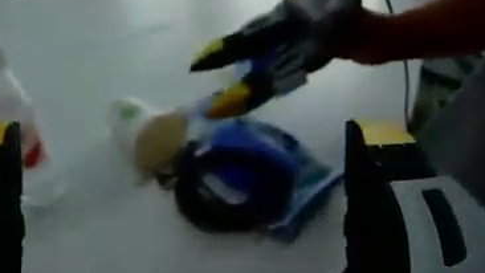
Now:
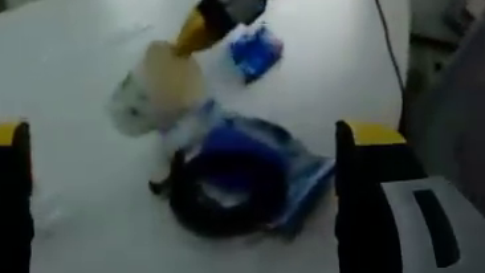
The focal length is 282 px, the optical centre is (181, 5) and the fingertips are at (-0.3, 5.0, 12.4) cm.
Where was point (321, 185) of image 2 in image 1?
[325, 193]
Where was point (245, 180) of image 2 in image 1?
[252, 181]
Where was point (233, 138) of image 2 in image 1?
[243, 139]
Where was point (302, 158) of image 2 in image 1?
[310, 165]
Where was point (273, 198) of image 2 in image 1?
[277, 201]
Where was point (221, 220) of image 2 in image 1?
[224, 217]
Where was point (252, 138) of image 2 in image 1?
[261, 141]
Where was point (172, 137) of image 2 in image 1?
[183, 131]
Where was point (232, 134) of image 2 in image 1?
[242, 135]
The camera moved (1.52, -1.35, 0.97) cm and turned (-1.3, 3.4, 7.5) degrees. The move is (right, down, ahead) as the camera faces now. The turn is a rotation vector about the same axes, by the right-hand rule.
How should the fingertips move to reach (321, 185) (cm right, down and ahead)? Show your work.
Match in image 1: (325, 193)
Lens distortion: noticeable, but triangulation still works here
Without the rotation = (325, 193) rotated by (1.3, -3.4, -7.5) degrees = (324, 160)
Shift in y = 160 - 185 = -25 px
Pixels from centre = 160 - 5 = 155 px
Depth = (focal length · move down - pixels from centre · move ahead) / shift = (282 · (-1.35) - 155 · 0.97) / (-25) = (-380.7 - 150.35) / (-25) = -531.05 / (-25) = 21.2 cm
Right of the camera ≈ 13.9 cm
Down from the camera ≈ 17.8 cm
From the fingertips = (right, down, depth) - fingertips = (13.9, 17.8, 21.2) - (-0.3, 5.0, 12.4) = (14.2, 12.8, 8.8) cm
If I closed now, would that point be between the fingertips? no
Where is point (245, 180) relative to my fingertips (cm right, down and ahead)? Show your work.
Match in image 1: (252, 181)
Lens distortion: too large to triangulate
Depth by eye ≈ 24.7 cm
Right of the camera ≈ 6.7 cm
Down from the camera ≈ 18.2 cm
From the fingertips = (right, down, depth) - fingertips = (6.7, 18.2, 24.7) - (-0.3, 5.0, 12.4) = (7.0, 13.2, 12.3) cm
If I closed now, would that point be between the fingertips? no
